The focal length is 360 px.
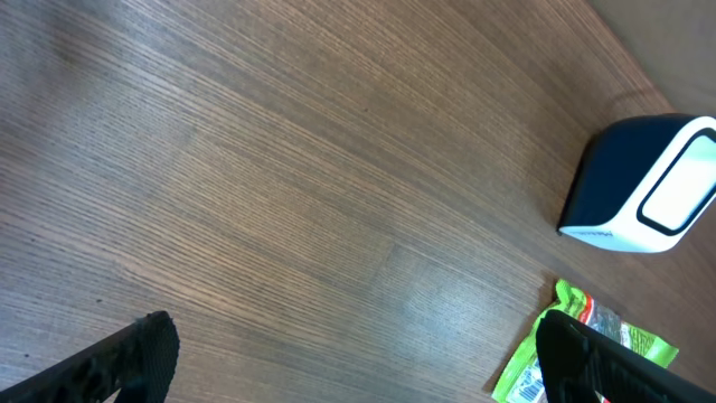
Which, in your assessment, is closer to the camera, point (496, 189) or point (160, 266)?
point (160, 266)

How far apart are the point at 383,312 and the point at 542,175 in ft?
0.639

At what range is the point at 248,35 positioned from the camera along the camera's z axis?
0.232m

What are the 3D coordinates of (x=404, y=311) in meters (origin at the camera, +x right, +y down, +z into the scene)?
(0.037, 0.089, 0.297)

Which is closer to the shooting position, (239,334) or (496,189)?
(239,334)

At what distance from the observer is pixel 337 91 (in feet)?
0.846

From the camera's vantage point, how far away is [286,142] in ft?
0.815

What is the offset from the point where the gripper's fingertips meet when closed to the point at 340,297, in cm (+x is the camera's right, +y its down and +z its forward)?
(-1.3, 3.8, 17.9)

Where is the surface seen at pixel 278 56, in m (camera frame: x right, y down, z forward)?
(-0.054, -0.097, 0.240)

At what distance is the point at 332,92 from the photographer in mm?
256

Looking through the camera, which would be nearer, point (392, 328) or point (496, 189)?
point (392, 328)

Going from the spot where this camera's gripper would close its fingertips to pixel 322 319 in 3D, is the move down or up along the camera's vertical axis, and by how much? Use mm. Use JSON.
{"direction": "down", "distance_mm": 54}

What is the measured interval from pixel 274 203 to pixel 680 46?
461 mm

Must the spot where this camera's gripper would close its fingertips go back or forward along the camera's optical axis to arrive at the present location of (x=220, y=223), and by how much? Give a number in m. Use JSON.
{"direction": "forward", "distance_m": 0.143}

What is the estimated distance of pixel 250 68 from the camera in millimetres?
235

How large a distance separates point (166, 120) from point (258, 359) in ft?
0.565

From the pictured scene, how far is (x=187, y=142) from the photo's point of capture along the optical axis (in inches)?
8.89

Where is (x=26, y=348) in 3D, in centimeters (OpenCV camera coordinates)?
(-19.1, 8.4, 20.6)

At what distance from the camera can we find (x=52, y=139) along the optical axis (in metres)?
0.201

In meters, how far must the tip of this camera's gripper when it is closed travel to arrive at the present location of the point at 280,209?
0.168

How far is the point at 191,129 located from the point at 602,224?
0.320 meters

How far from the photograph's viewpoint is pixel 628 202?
28.4cm

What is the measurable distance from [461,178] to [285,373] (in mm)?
205

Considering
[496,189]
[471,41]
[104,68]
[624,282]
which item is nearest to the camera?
[104,68]

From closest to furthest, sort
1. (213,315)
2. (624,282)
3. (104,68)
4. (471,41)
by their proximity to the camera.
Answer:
(104,68), (213,315), (471,41), (624,282)

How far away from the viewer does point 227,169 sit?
0.236 m

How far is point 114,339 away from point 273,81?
0.650 feet
